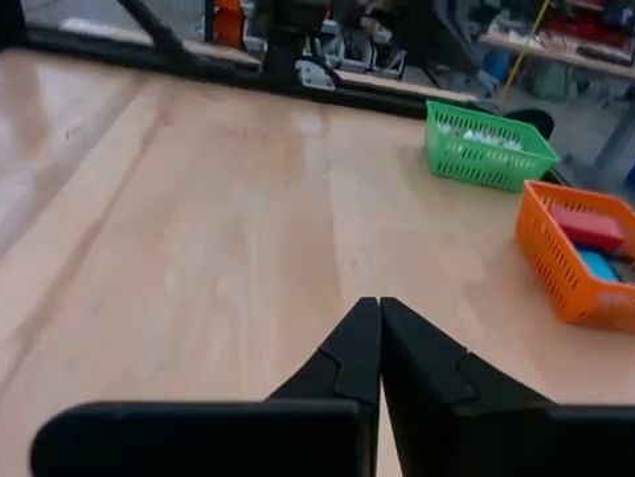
- Identify whichever of pixel (521,379) and pixel (483,371) lies farther from the camera. Use a full sentence.
- Comparing pixel (483,371) and pixel (521,379), the more distant object is pixel (521,379).
- How far are pixel (409,248) and pixel (184,131) from each other? Use a full sentence.
- The segment joining pixel (409,248) and pixel (184,131) has a length of 288 millimeters.
- please estimate depth for pixel (564,84)
Use a full sentence.
- Seen from the camera, pixel (564,84) lies at a depth of 3563 millimeters.
